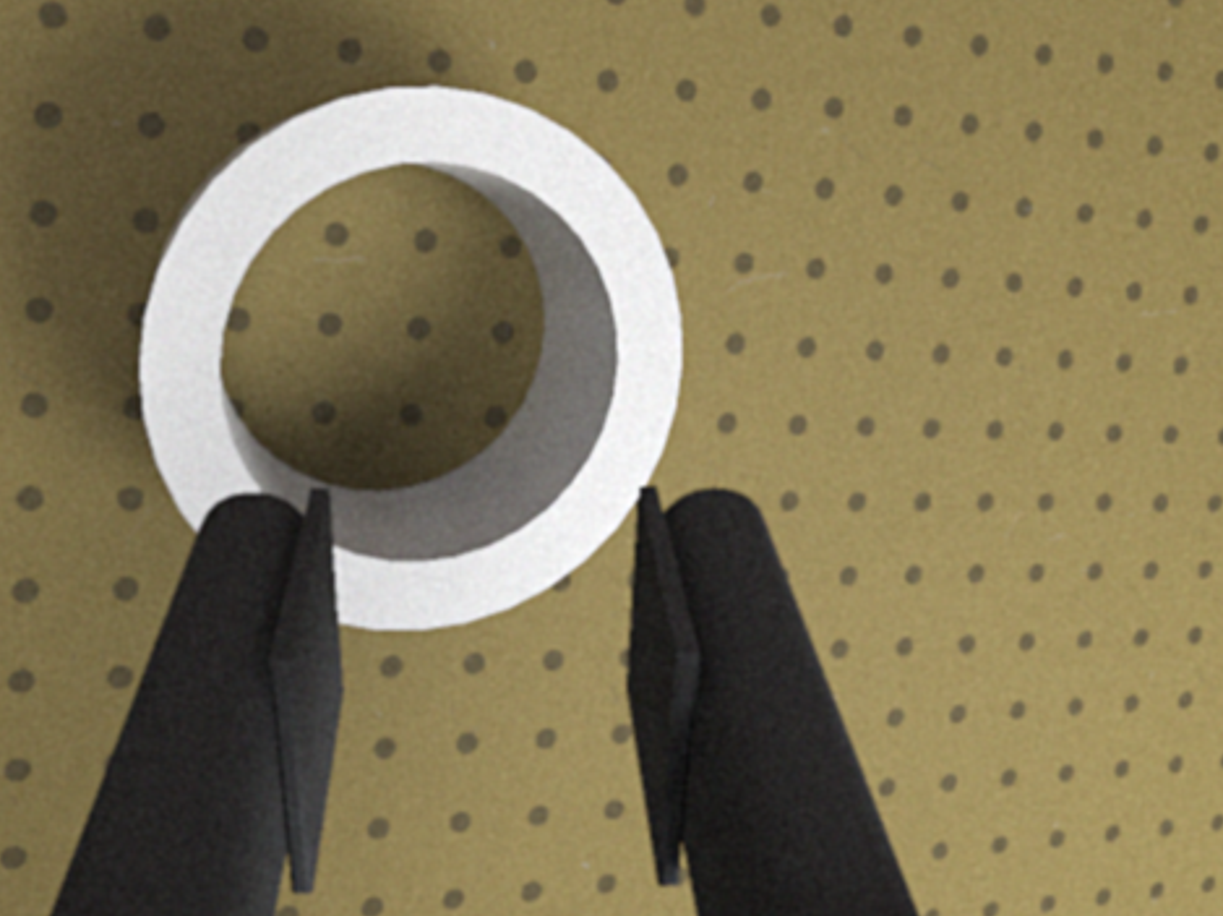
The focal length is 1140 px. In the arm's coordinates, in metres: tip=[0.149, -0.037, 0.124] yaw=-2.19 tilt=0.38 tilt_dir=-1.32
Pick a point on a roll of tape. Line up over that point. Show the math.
Roll of tape: at (561, 421)
Going straight down, the gripper lands at: (295, 316)
Offset right in the picture ≈ 0.053 m
Offset up in the picture ≈ -0.021 m
Picture right, in the arm's axes = (cos(yaw), sin(yaw)) = (cos(-2.19), sin(-2.19)) = (-0.580, -0.814)
Picture up, in the arm's axes = (-sin(yaw), cos(yaw)) = (0.814, -0.580)
Move = offset right · picture right + offset up · picture up = 0.053 · (-0.580, -0.814) + (-0.021) · (0.814, -0.580) = (-0.048, -0.031) m
Target = tip + move = (0.149, -0.037) + (-0.048, -0.031) = (0.101, -0.068) m
Distance to move = √((-0.048)² + (-0.031)²) = 0.057 m
Lined up to begin with (within 0.02 m)? 0.057 ≥ 0.02, so no
